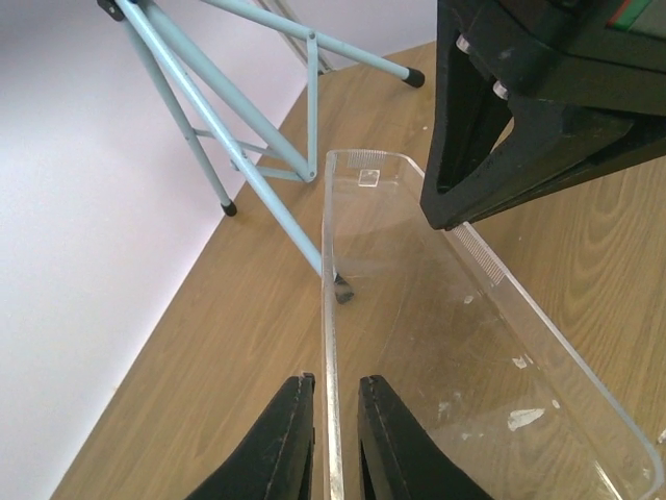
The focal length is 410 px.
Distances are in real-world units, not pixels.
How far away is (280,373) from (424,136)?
287 millimetres

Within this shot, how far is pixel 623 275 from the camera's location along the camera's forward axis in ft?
0.83

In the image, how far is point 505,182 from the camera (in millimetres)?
112

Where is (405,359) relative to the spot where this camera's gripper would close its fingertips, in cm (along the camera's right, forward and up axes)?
(5.6, 21.6, -4.6)

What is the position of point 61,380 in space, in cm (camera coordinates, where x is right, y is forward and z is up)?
(-35.6, 53.3, -16.7)

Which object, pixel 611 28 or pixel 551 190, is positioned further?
pixel 551 190

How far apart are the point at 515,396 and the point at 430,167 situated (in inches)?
6.92

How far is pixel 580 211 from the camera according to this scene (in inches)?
11.45

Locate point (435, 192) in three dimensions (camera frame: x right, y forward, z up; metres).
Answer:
(0.038, 0.151, 0.023)

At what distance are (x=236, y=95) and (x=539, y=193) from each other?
0.35 metres

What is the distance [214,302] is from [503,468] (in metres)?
0.38

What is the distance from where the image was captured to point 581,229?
0.28 metres

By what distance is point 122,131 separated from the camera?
21.79 inches

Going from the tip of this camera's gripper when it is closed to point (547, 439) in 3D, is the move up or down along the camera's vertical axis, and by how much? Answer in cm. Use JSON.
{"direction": "down", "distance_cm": 7.1}

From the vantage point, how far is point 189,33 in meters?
0.60

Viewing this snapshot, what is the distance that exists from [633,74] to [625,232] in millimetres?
236

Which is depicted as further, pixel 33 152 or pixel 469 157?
pixel 33 152

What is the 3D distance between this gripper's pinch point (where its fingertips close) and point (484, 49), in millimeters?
81

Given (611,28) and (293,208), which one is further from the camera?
(293,208)

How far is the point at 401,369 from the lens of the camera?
1.015 feet

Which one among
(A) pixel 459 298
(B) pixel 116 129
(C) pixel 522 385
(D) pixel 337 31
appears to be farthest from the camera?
(D) pixel 337 31

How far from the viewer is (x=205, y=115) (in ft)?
1.10

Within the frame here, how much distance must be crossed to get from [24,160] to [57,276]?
0.14 m

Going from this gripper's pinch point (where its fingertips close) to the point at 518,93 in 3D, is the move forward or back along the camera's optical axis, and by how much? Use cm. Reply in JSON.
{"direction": "back", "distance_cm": 2.2}

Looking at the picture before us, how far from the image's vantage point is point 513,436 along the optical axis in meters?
0.24

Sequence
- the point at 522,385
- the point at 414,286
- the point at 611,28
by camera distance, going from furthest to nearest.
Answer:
the point at 414,286
the point at 522,385
the point at 611,28

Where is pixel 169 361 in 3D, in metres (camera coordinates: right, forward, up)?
(-0.204, 0.511, -0.135)
